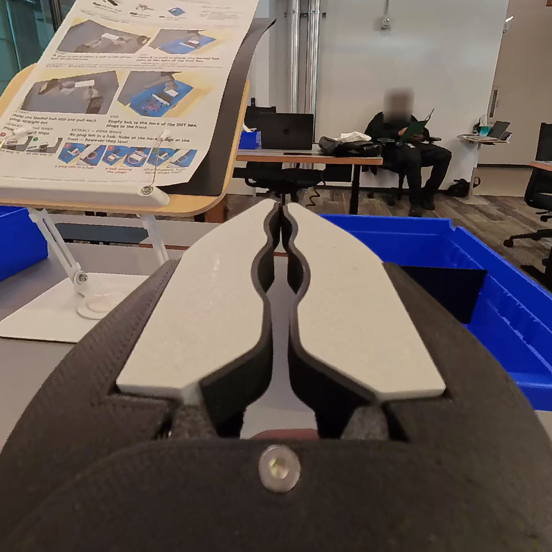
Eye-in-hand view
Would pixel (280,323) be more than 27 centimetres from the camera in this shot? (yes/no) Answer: Yes
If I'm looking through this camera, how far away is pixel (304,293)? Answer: 8.7 centimetres
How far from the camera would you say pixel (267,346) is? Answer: 7.7 centimetres
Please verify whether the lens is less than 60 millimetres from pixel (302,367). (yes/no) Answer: No
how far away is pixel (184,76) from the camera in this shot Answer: 42.1 centimetres
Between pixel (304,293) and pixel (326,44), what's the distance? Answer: 486.3 centimetres
